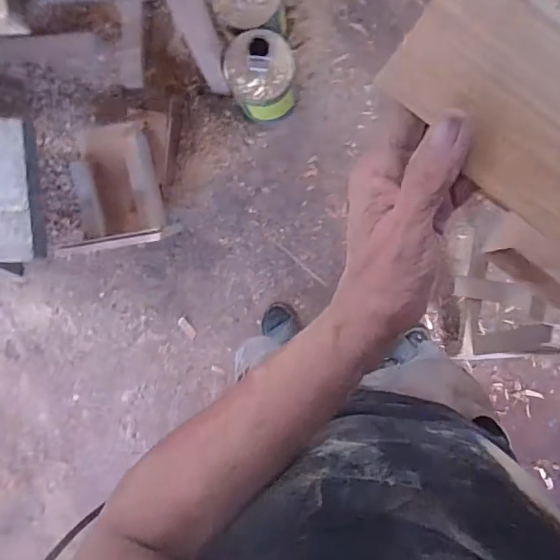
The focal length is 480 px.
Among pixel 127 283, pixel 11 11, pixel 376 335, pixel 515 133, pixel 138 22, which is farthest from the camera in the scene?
pixel 127 283

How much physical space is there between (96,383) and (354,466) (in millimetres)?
1185

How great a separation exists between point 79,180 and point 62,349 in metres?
0.462

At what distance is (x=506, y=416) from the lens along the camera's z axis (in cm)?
128.0

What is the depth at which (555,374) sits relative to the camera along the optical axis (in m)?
1.262

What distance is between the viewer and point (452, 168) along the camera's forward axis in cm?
23.2

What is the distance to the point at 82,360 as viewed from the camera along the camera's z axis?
1.359 m

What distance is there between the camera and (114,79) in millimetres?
1241

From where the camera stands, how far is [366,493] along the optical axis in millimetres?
294

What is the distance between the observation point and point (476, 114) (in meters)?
0.238

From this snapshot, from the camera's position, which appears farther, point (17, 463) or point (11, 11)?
point (17, 463)

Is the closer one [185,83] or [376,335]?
[376,335]

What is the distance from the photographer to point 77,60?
48.20 inches

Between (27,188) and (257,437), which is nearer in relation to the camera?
(257,437)

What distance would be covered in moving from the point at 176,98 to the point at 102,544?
1.113 metres

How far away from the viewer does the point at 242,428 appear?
0.307 m

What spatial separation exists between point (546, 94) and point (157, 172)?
43.79 inches

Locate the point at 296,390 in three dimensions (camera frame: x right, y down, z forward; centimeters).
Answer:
(1.1, 7.0, 30.3)

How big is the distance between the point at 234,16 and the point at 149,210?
50.1 centimetres

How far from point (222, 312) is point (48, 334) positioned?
47.5 centimetres

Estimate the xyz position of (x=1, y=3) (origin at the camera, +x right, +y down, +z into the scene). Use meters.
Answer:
(-0.383, -0.383, 0.689)

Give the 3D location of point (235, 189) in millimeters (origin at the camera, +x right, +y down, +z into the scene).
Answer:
(-116, -242, 1289)

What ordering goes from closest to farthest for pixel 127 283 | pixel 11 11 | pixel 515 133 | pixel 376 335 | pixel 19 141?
pixel 515 133 < pixel 376 335 < pixel 11 11 < pixel 19 141 < pixel 127 283
